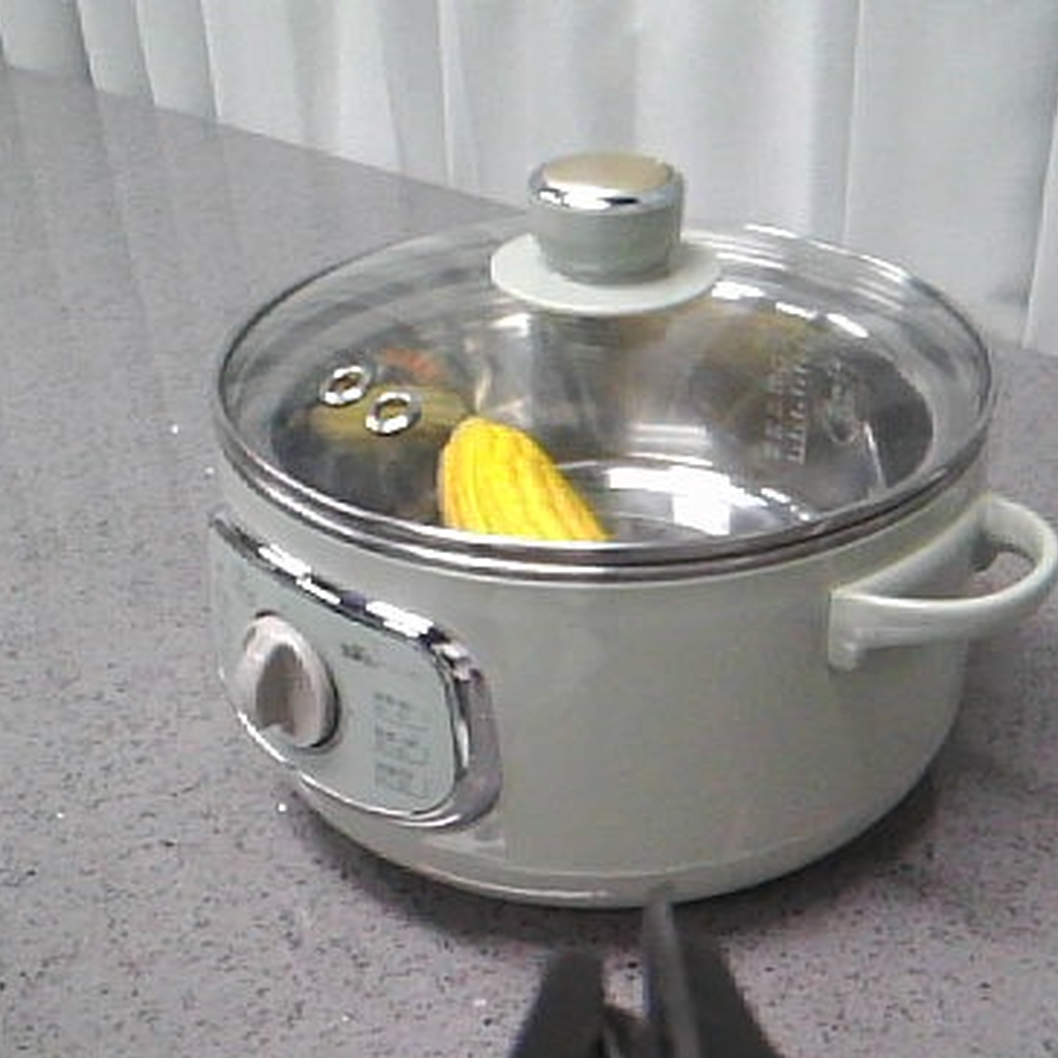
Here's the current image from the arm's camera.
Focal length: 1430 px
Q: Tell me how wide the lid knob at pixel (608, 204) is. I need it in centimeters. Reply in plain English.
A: Looks like 4.4 cm.
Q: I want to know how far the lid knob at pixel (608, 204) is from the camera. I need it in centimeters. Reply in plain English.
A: Looks like 39.9 cm.
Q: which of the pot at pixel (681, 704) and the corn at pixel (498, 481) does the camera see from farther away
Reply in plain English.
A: I think the corn.
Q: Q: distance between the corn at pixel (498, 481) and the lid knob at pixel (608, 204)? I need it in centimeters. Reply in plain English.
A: Best guess: 11.0 cm.
